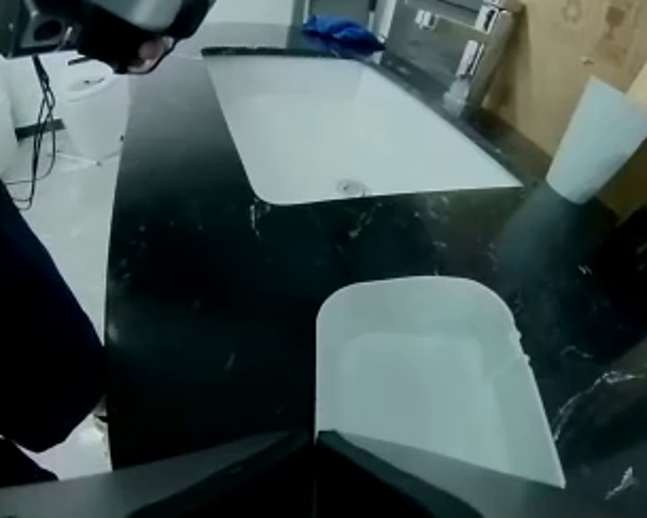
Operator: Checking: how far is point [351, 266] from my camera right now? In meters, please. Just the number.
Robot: 0.175
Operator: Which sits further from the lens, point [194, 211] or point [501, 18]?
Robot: point [501, 18]
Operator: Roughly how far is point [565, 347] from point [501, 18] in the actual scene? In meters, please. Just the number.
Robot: 0.429
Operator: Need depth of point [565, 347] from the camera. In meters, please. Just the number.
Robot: 0.160
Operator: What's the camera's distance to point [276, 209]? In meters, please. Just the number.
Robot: 0.198
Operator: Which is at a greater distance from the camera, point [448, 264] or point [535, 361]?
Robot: point [448, 264]
